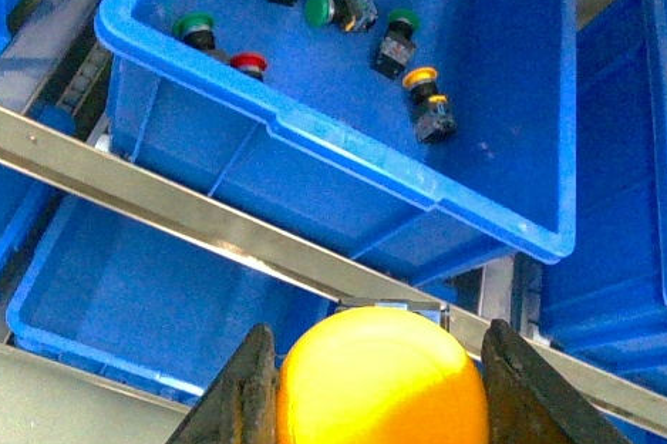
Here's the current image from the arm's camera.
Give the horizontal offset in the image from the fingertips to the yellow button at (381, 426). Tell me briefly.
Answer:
1 mm right, roughly.
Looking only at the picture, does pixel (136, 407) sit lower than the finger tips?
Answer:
Yes.
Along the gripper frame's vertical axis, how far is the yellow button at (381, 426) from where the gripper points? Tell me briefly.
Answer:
5 mm down relative to the gripper axis.
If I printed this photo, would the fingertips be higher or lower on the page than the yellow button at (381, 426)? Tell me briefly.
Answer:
In the photo, the fingertips appear higher than the yellow button at (381, 426).
